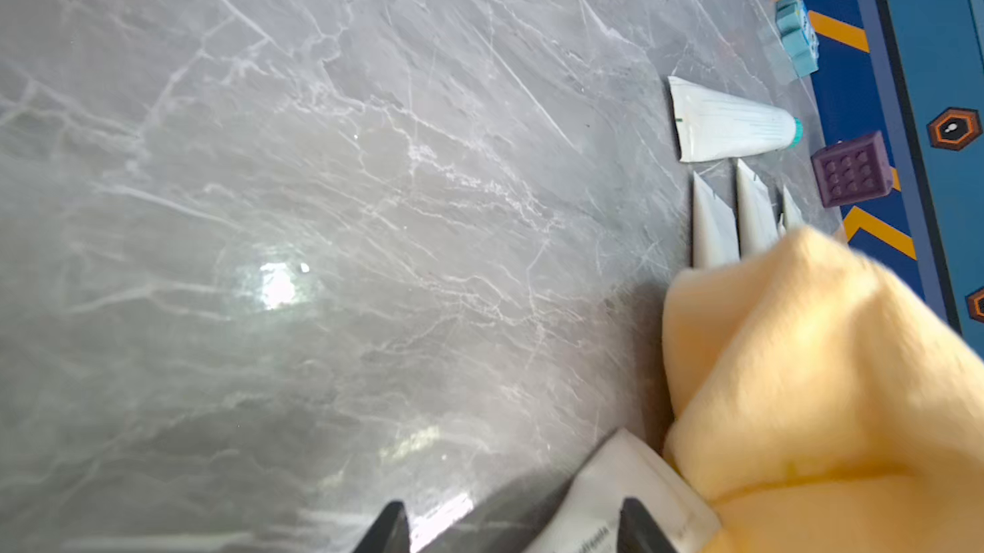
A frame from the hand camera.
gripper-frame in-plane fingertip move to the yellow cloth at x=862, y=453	Right by 10.7 cm, down by 2.3 cm
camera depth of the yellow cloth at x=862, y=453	13.9 cm
